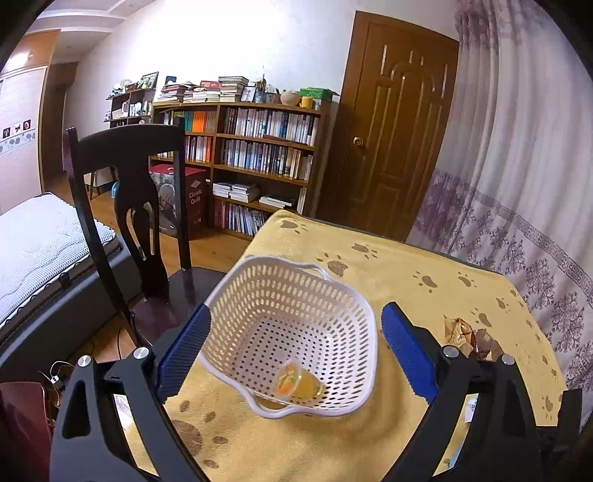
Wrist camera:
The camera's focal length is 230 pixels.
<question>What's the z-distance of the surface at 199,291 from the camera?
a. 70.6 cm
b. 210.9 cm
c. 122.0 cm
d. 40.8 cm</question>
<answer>a</answer>
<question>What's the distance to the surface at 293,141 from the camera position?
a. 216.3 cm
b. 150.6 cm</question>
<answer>b</answer>
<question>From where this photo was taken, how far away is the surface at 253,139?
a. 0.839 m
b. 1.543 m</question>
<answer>b</answer>
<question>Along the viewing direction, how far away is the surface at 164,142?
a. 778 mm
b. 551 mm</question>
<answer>b</answer>
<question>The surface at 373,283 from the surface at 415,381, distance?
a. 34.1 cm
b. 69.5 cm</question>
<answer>a</answer>
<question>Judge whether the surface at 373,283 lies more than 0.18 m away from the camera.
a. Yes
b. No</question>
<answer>a</answer>
